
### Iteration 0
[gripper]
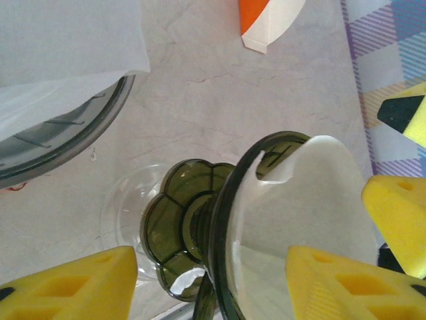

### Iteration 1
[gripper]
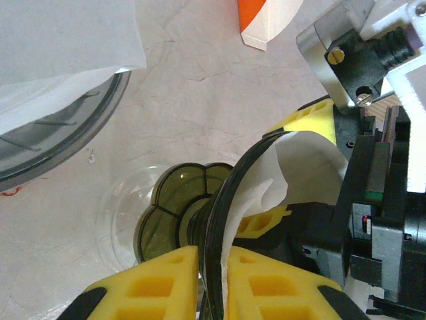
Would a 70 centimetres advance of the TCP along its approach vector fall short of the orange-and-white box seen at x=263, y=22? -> nope
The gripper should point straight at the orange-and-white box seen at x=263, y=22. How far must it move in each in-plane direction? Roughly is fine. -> right 7 centimetres and up 9 centimetres
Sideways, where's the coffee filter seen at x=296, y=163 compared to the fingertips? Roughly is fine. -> right 5 centimetres
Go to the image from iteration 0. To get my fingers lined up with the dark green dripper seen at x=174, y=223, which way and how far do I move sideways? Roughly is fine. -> left 2 centimetres
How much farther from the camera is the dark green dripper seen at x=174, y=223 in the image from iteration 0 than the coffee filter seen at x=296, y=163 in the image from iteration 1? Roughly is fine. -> 2 centimetres
